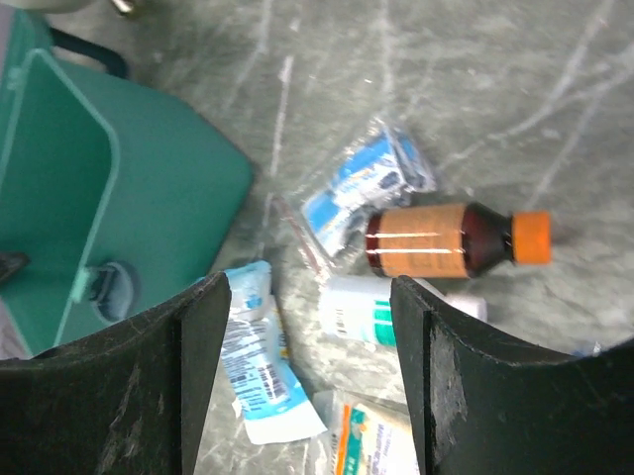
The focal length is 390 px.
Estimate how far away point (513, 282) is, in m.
0.234
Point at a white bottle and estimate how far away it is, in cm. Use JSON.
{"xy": [355, 312], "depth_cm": 24.2}
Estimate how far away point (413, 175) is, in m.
0.248
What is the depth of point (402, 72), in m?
0.266
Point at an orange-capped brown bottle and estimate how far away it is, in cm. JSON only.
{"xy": [450, 241], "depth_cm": 21.0}
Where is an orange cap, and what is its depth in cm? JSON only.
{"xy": [531, 227], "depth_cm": 19.6}
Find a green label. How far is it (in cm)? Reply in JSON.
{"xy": [383, 331], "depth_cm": 23.4}
